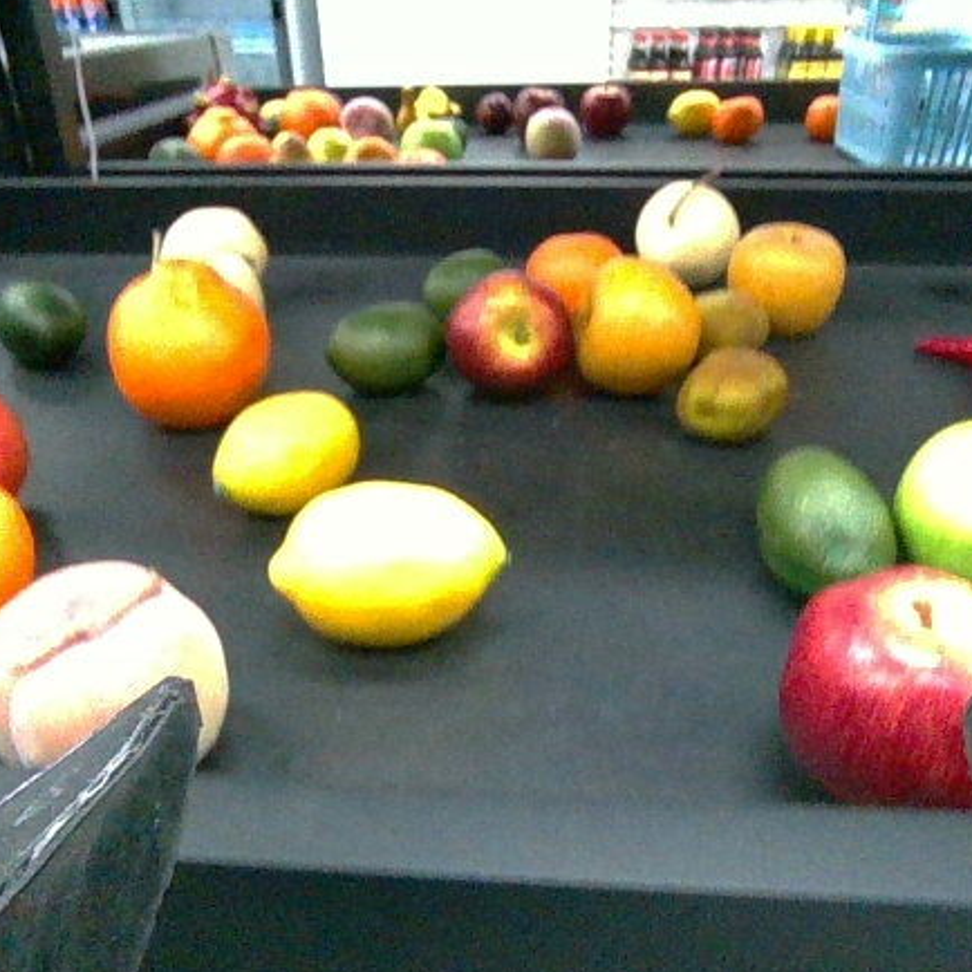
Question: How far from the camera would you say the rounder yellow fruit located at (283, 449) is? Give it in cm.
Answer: 45.6 cm

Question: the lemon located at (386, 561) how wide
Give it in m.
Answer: 0.083 m

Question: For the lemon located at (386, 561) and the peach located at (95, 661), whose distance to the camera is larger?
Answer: The lemon

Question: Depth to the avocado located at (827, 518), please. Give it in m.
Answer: 0.386 m

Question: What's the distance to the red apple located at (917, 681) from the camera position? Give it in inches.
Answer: 9.9 in

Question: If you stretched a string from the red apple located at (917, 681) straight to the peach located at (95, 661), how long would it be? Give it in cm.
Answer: 24.2 cm

